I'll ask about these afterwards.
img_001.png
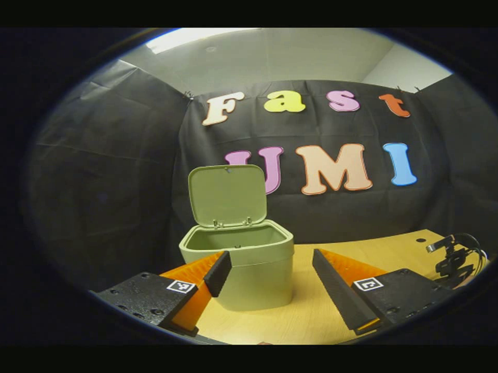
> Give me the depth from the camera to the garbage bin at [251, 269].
25.3 cm
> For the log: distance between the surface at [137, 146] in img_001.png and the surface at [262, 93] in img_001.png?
81.9 cm
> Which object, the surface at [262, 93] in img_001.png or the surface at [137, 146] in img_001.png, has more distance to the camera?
the surface at [262, 93] in img_001.png
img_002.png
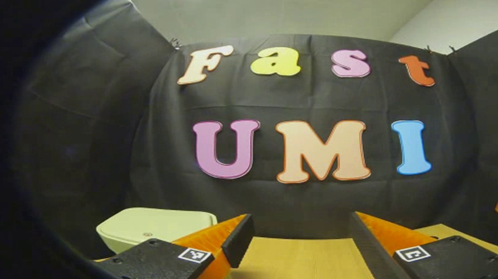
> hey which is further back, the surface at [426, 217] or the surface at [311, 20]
the surface at [311, 20]
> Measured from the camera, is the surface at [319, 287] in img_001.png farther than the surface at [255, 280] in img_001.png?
yes
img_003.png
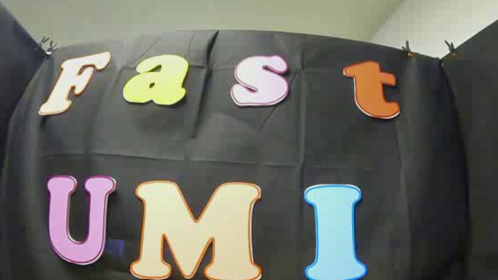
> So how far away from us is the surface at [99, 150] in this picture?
83.8 cm
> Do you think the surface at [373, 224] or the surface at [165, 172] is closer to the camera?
the surface at [373, 224]
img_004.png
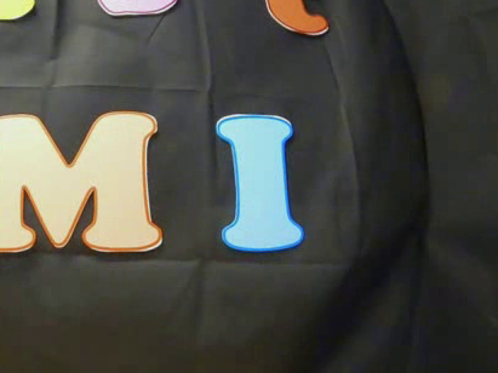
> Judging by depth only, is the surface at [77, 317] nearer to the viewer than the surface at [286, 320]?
yes
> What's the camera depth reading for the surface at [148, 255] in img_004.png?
64.6 cm
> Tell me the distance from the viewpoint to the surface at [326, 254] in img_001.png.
12.0 cm
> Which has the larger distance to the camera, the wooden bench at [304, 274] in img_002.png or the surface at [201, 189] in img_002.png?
the surface at [201, 189] in img_002.png
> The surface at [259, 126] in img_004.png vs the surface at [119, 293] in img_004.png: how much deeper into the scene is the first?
12.9 cm
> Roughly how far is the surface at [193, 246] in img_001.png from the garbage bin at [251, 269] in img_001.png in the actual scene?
13.5 cm
